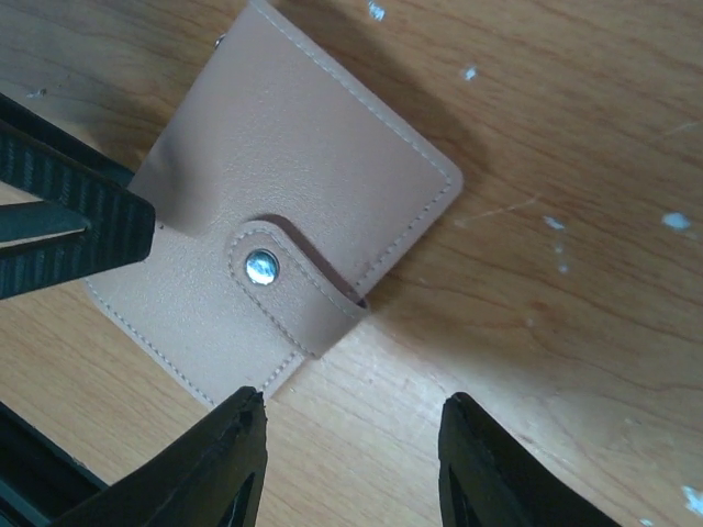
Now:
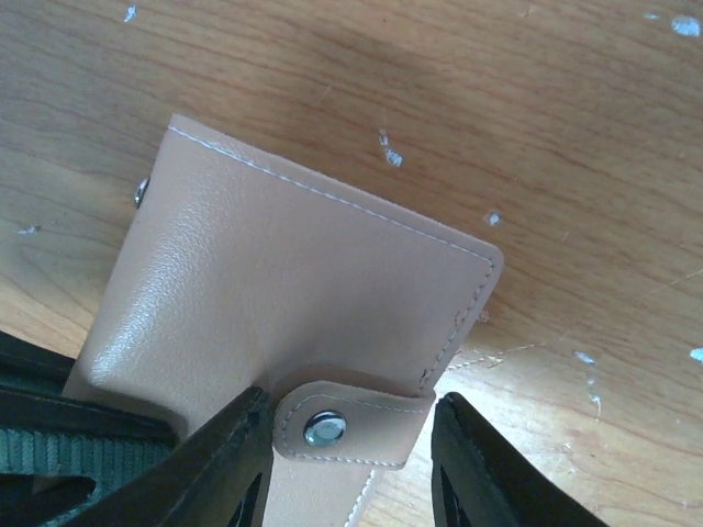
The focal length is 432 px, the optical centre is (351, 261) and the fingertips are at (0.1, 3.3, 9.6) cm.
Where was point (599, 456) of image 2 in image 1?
[562, 332]
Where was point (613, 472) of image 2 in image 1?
[575, 350]
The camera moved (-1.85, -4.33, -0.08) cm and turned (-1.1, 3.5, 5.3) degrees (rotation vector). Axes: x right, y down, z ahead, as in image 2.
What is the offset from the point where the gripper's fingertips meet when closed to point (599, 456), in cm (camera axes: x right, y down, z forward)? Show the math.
In image 1: (562, 332)
Lens distortion: small
With the camera's turn undone = (562, 332) rotated by (1.1, -3.5, -5.3) degrees = (535, 304)
Disparity in y = 304 - 456 = -152 px
Pixels from centre = 304 - 261 = 43 px
Depth = (focal length * move down - pixels from centre * move ahead) / disparity = (432 * (-4.33) - 43 * (-0.08)) / (-152) = (-1870.56 - (-3.44)) / (-152) = -1867.12 / (-152) = 12.3 cm
Right of the camera = (x - centre x) * depth / focal length = (599 - 351) * 12.3 / 432 = 7.1 cm
Down from the camera = (y - centre y) * depth / focal length = (456 - 261) * 12.3 / 432 = 5.6 cm
Offset = (right, down, depth) - fingertips = (7.1, 5.6, 12.3) - (0.1, 3.3, 9.6) = (7.0, 2.3, 2.7) cm
Between the fingers? no
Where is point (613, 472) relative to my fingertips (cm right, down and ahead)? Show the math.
In image 1: (575, 350)
Lens distortion: small
With the camera's turn undone = (575, 350) rotated by (1.1, -3.5, -5.3) degrees = (548, 320)
Disparity in y = 320 - 472 = -152 px
Pixels from centre = 320 - 261 = 59 px
Depth = (focal length * move down - pixels from centre * move ahead) / disparity = (432 * (-4.33) - 59 * (-0.08)) / (-152) = (-1870.56 - (-4.72)) / (-152) = -1865.84 / (-152) = 12.3 cm
Right of the camera ~ 7.6 cm
Down from the camera ~ 6.1 cm
Offset = (right, down, depth) - fingertips = (7.6, 6.1, 12.3) - (0.1, 3.3, 9.6) = (7.5, 2.8, 2.7) cm
Between the fingers? no
